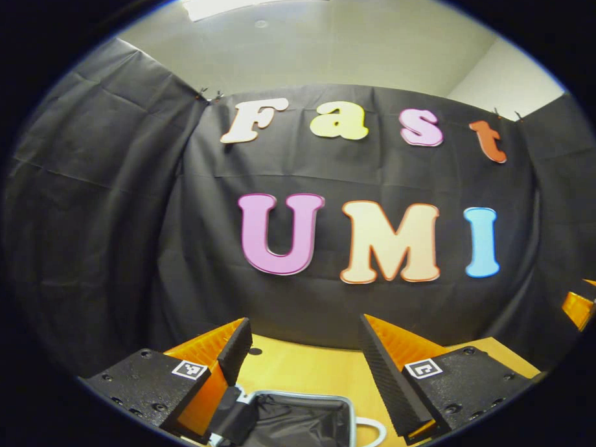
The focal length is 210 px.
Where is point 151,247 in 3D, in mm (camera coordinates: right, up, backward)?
(-635, -113, -733)

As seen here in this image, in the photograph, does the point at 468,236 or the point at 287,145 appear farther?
the point at 287,145

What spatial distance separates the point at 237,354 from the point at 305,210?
1.886 feet

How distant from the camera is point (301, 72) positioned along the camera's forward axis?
1045mm

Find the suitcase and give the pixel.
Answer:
(293, 415)

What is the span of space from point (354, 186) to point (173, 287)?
2.780ft

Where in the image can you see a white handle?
(372,433)

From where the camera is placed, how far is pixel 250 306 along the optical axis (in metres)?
0.693

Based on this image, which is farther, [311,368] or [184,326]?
[184,326]

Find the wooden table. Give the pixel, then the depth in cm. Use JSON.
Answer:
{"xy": [307, 371], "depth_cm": 46.6}

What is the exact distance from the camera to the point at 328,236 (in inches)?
25.27

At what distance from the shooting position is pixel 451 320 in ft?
1.638

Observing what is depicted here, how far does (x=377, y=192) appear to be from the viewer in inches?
24.60

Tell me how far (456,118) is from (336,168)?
627mm

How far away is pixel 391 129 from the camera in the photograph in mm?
642

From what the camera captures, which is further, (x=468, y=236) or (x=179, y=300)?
(x=179, y=300)

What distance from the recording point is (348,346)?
583 millimetres

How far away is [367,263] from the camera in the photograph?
60.0cm

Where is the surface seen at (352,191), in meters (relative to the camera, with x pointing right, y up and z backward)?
(0.174, 0.118, -0.645)

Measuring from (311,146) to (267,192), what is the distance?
24.9 centimetres
